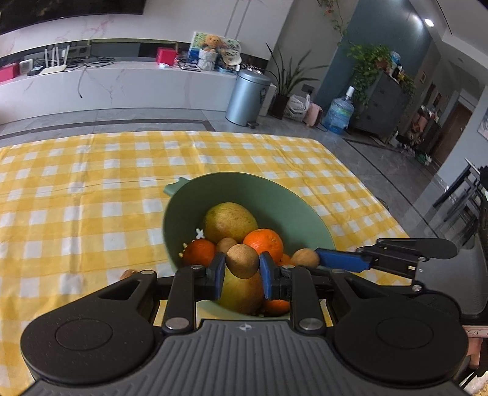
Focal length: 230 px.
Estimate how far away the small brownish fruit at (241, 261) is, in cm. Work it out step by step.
True span ≈ 2.1 cm
Edges: (231, 272), (254, 249)
Span in pixels = √((254 − 231)² + (272 − 249)²) = 33 px
Distance from the camera = focal length × true span / span in pixels = 230 × 2.1 / 33 = 14.6 cm
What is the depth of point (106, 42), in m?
1.123
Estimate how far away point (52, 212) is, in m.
0.240
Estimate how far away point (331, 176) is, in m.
0.566
